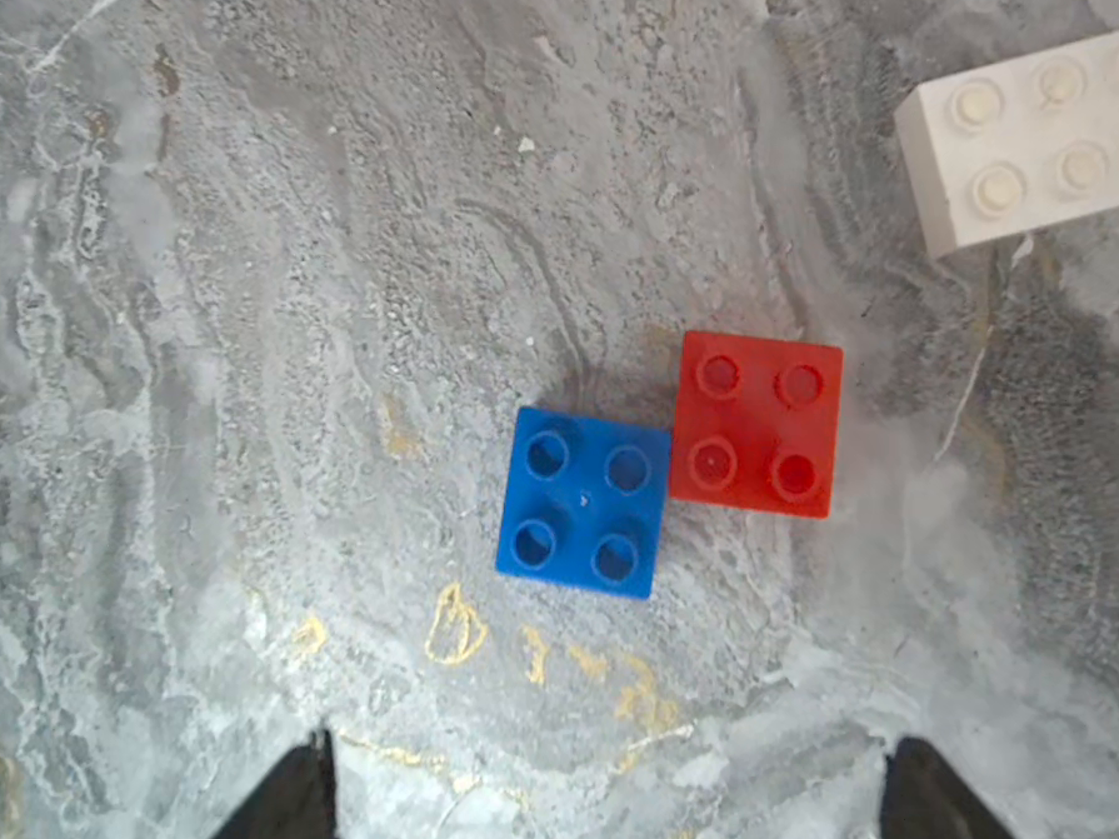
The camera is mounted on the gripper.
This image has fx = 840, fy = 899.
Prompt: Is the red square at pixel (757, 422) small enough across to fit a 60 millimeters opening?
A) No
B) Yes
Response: B)

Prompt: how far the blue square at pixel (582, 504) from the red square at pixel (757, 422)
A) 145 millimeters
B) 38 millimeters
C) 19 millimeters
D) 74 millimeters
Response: B)

